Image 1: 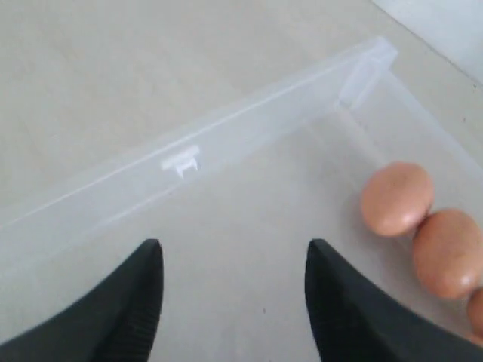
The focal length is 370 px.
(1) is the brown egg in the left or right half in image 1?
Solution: right
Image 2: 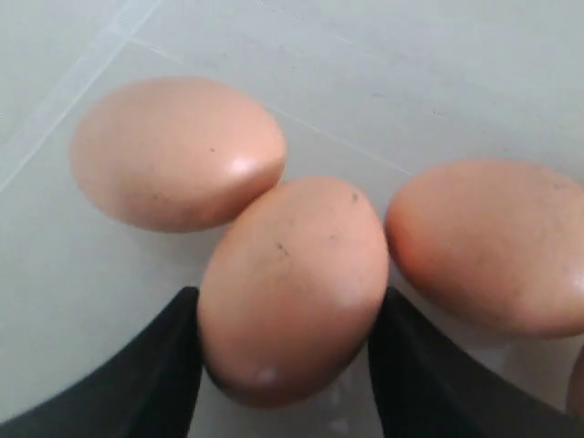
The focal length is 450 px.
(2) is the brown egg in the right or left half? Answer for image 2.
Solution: left
